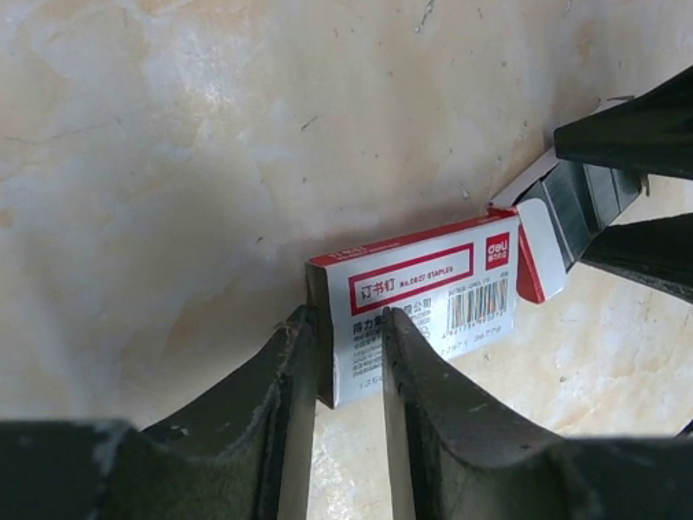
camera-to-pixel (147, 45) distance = 4.6 inches
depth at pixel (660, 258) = 7.2 inches
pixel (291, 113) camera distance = 5.5 inches
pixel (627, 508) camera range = 1.4 inches
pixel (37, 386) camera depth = 4.7 inches
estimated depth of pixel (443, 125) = 6.6 inches
